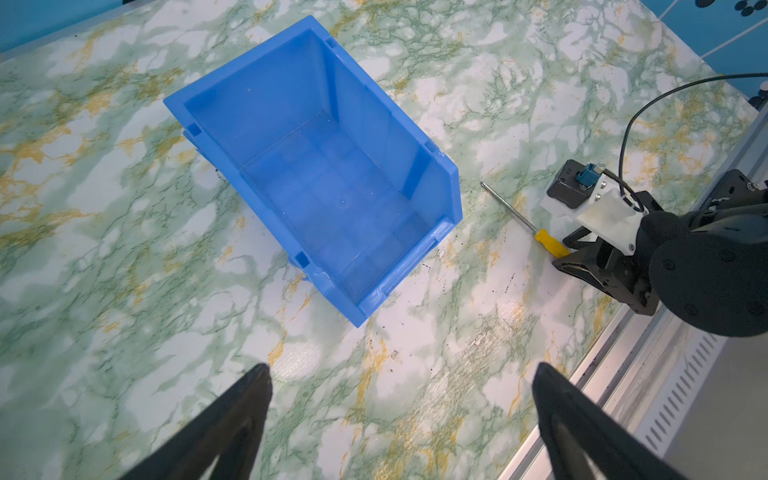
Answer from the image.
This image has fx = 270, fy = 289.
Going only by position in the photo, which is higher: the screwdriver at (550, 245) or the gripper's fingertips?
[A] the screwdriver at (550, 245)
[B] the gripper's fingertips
[A] the screwdriver at (550, 245)
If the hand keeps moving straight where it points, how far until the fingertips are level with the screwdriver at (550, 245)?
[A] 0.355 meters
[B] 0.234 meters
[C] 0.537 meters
[B] 0.234 meters
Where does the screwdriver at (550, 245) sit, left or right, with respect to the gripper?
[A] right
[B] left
[A] right
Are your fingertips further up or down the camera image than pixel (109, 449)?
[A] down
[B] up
[B] up
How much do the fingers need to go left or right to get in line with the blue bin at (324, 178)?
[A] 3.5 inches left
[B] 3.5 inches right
[A] 3.5 inches left
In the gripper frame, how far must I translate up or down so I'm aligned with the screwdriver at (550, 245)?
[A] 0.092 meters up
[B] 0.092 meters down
[B] 0.092 meters down
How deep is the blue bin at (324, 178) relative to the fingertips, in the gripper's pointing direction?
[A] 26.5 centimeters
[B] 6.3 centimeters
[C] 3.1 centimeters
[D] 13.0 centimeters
[A] 26.5 centimeters
